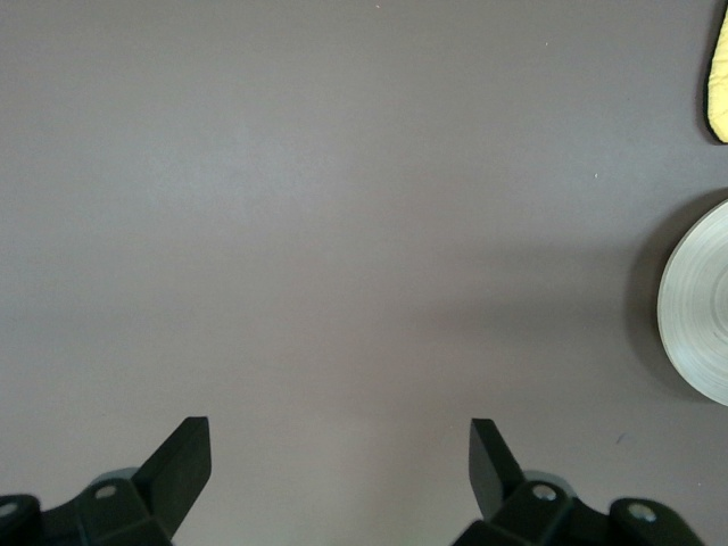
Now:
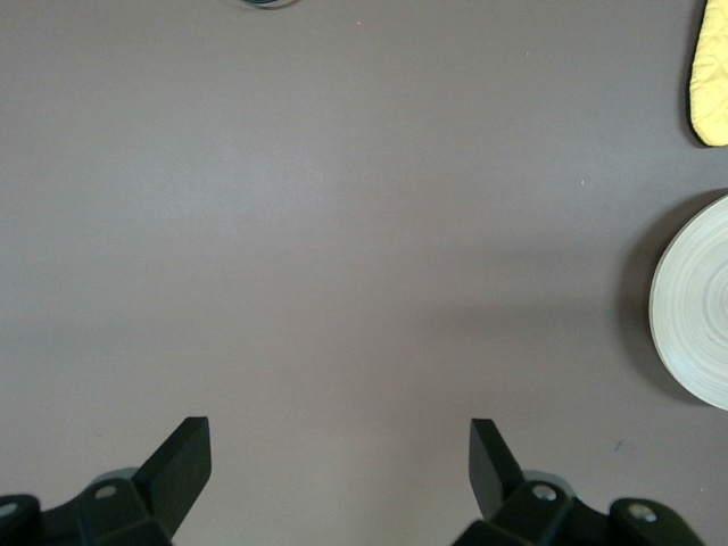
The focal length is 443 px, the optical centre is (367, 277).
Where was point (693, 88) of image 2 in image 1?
[711, 84]
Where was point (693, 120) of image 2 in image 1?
[710, 116]
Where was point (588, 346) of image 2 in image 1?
[595, 339]
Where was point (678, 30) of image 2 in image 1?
[700, 24]
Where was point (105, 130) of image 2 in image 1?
[116, 107]
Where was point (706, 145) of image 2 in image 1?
[722, 142]
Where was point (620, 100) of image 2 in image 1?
[637, 94]
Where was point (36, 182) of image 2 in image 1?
[45, 158]
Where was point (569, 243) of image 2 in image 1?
[580, 237]
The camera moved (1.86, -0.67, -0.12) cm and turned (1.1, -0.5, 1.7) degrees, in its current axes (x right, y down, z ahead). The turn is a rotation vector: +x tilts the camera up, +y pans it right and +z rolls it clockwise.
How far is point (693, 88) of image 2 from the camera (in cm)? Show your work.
In image 1: (711, 84)
Lens distortion: small
Without the rotation = (711, 84) rotated by (-1.1, 0.5, -1.7) degrees = (709, 83)
Shift in x = 709 - 693 = 16 px
Pixels from centre = 709 - 367 = 342 px
Depth = (focal length * move right - pixels from centre * move ahead) / shift = (443 * 1.86 - 342 * (-0.12)) / 16 = (823.98 - (-41.04)) / 16 = 865.02 / 16 = 54.1 cm
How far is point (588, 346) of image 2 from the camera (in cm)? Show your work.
In image 1: (595, 339)
Lens distortion: small
Without the rotation = (595, 339) rotated by (-1.1, 0.5, -1.7) degrees = (602, 341)
Shift in x = 602 - 588 = 14 px
Pixels from centre = 602 - 367 = 235 px
Depth = (focal length * move right - pixels from centre * move ahead) / shift = (443 * 1.86 - 235 * (-0.12)) / 14 = (823.98 - (-28.2)) / 14 = 852.18 / 14 = 60.9 cm
